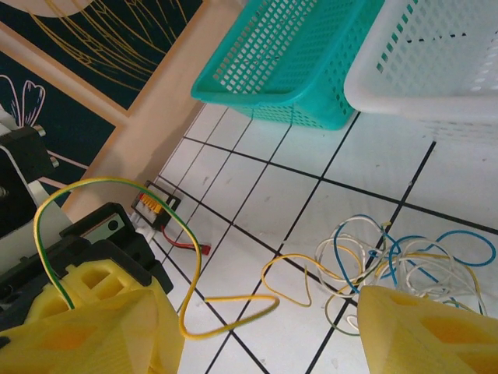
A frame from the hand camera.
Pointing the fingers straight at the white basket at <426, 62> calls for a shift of 0.157 metres to the right and 0.053 metres up.
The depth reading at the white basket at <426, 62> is 0.274 metres.
